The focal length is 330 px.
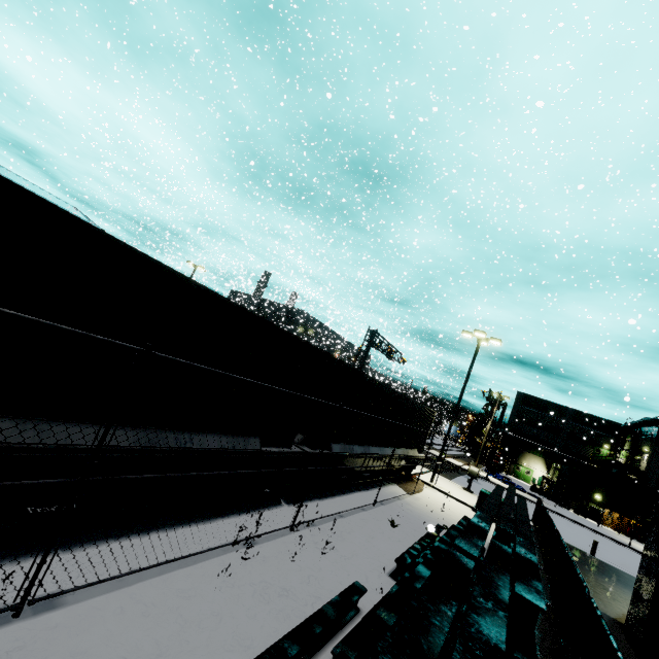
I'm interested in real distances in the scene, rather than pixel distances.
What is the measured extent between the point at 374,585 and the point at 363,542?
183 centimetres

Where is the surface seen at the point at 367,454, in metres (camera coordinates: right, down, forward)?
(1.39, 4.62, 12.16)

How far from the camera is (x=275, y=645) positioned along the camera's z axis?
4059 mm

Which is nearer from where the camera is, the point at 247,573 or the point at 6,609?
the point at 6,609

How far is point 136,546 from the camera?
505cm

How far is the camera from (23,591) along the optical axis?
3.72 meters

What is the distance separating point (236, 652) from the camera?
4184 mm

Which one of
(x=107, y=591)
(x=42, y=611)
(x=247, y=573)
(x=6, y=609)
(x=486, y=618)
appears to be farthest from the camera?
(x=247, y=573)

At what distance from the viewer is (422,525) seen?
39.7 feet

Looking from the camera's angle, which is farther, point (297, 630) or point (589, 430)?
point (589, 430)

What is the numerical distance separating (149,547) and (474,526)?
4994 millimetres

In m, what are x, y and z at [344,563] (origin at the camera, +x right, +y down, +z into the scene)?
(0.33, 5.21, 7.33)

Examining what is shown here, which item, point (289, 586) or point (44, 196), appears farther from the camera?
point (44, 196)

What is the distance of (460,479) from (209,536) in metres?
28.6

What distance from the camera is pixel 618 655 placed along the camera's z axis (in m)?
2.49

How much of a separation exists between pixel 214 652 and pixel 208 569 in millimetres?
1476

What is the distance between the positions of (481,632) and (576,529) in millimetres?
35559

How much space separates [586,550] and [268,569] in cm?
2258

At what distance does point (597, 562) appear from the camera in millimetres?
10133

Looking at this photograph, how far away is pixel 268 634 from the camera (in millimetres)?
4648

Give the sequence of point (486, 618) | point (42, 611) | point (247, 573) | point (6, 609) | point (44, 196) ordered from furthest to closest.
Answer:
point (44, 196) > point (247, 573) > point (42, 611) > point (6, 609) > point (486, 618)

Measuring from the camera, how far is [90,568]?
4.37 m

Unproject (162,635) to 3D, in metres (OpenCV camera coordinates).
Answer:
(-2.03, 3.72, 4.00)
